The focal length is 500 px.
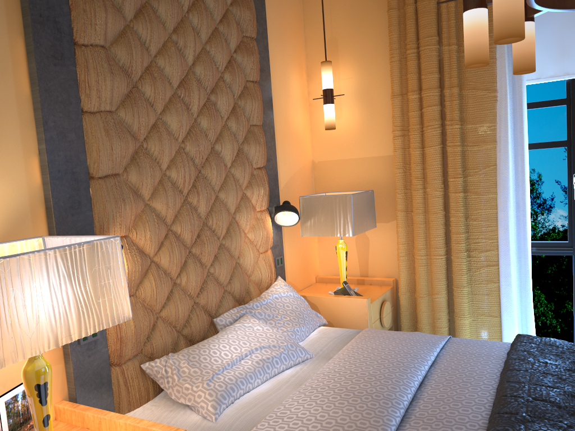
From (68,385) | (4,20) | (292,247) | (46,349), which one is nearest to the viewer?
(46,349)

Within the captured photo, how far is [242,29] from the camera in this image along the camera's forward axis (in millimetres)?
3291

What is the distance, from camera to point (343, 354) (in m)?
2.71

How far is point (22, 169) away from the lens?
6.60 ft

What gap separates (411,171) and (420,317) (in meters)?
1.12

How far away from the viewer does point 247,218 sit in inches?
129

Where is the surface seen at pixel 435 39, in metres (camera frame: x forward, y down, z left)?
(3.53, -1.32, -1.05)

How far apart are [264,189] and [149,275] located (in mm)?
1178

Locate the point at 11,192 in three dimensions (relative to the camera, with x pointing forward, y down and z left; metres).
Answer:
(1.97, -0.13, 1.09)

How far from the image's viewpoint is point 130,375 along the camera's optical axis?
2.38 m

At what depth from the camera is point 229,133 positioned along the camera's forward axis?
3.11 metres

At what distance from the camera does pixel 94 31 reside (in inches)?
87.3

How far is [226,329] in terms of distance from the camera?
2834 millimetres

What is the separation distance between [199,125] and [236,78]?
48 cm

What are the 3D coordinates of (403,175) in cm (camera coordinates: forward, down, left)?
(379, -39, -88)

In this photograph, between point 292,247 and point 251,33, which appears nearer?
point 251,33

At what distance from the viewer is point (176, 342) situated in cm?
267

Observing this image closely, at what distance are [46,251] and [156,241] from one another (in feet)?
3.55

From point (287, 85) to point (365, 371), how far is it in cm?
243

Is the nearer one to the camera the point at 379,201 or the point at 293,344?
the point at 293,344

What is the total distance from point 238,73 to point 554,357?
242 cm

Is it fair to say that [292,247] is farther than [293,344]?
Yes

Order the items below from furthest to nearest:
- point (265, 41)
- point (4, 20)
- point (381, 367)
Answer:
point (265, 41) > point (381, 367) > point (4, 20)
